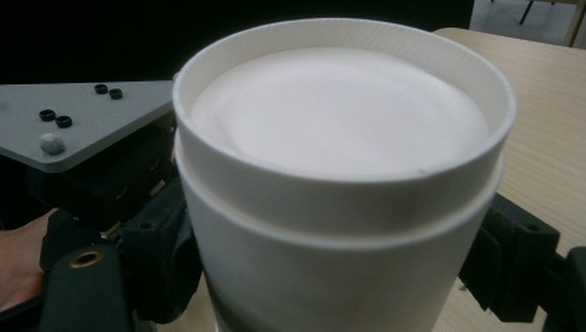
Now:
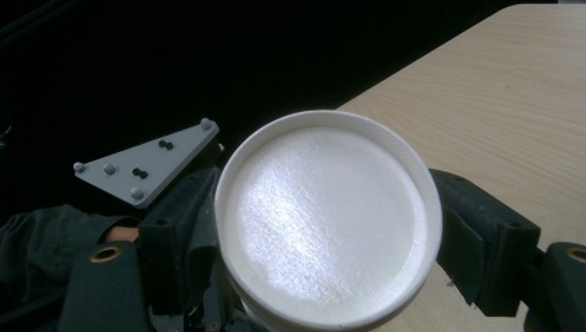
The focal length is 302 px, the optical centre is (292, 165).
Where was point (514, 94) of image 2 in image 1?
hidden
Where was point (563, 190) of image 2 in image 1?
hidden
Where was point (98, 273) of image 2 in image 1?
on the gripper
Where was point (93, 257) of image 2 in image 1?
on the gripper
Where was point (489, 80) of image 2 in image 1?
hidden
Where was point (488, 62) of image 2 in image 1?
hidden
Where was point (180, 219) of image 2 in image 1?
on the gripper
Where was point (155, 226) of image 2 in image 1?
on the gripper
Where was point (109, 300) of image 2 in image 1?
on the gripper
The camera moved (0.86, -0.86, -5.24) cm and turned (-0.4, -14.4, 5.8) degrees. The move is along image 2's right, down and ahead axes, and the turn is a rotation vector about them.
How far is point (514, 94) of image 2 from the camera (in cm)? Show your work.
In image 1: hidden, so can't triangulate
Depth ≈ 36.2 cm
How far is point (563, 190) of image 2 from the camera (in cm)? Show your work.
In image 1: hidden, so can't triangulate
Depth ≈ 25.1 cm
